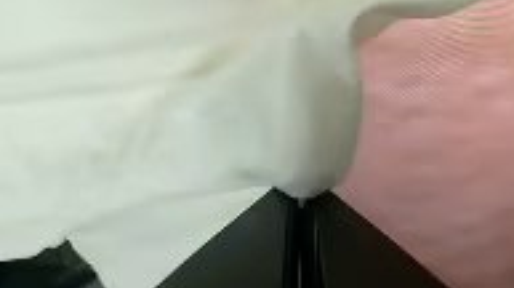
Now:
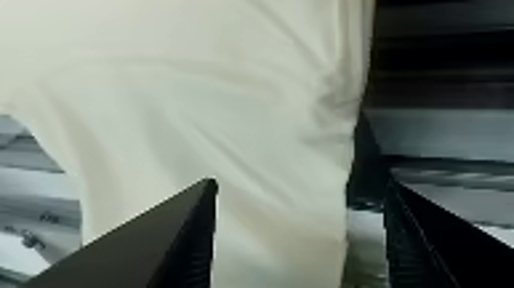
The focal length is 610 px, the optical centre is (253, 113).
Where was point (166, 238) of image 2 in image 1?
on the gripper
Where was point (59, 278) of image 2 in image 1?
on the gripper
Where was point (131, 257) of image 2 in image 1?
on the gripper
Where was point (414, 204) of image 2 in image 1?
on the gripper
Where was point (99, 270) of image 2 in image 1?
on the gripper
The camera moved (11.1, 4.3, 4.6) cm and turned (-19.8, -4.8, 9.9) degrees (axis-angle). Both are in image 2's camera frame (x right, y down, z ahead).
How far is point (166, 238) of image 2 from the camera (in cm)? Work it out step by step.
Match in image 1: it moves with the camera, so can't triangulate
Estimated depth ≈ 13.3 cm
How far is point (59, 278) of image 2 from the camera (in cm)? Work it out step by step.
Match in image 1: it moves with the camera, so can't triangulate
Estimated depth ≈ 11.1 cm
